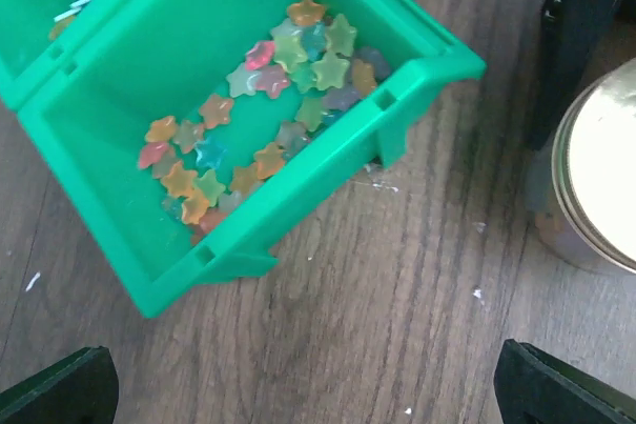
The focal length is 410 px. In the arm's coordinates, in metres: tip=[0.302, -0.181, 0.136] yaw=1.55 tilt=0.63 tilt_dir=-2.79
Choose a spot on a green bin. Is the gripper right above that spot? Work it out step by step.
Green bin: at (263, 208)
Where the gripper would land: (369, 320)
Offset right in the picture ≈ -0.030 m
Offset up in the picture ≈ 0.047 m
Picture right, in the arm's axes = (cos(yaw), sin(yaw)) = (cos(1.55), sin(1.55)) = (0.021, 1.000)
Picture up, in the arm's axes = (-sin(yaw), cos(yaw)) = (-1.000, 0.021)
Move = offset right · picture right + offset up · picture up = -0.030 · (0.021, 1.000) + 0.047 · (-1.000, 0.021) = (-0.048, -0.029) m
New position = tip + move = (0.302, -0.181) + (-0.048, -0.029) = (0.254, -0.210) m
Length of the move = √((-0.048)² + (-0.029)²) = 0.056 m
Lined up (within 0.02 m)? 0.056 ≥ 0.02, so no
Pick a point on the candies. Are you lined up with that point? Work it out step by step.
Candies: at (290, 136)
Where the gripper would land: (369, 320)
Offset right in the picture ≈ -0.040 m
Offset up in the picture ≈ 0.102 m
Picture right, in the arm's axes = (cos(yaw), sin(yaw)) = (cos(1.55), sin(1.55)) = (0.021, 1.000)
Picture up, in the arm's axes = (-sin(yaw), cos(yaw)) = (-1.000, 0.021)
Move = offset right · picture right + offset up · picture up = -0.040 · (0.021, 1.000) + 0.102 · (-1.000, 0.021) = (-0.103, -0.038) m
New position = tip + move = (0.302, -0.181) + (-0.103, -0.038) = (0.199, -0.219) m
Length of the move = √((-0.103)² + (-0.038)²) = 0.110 m
Lined up (within 0.02 m)? 0.110 ≥ 0.02, so no
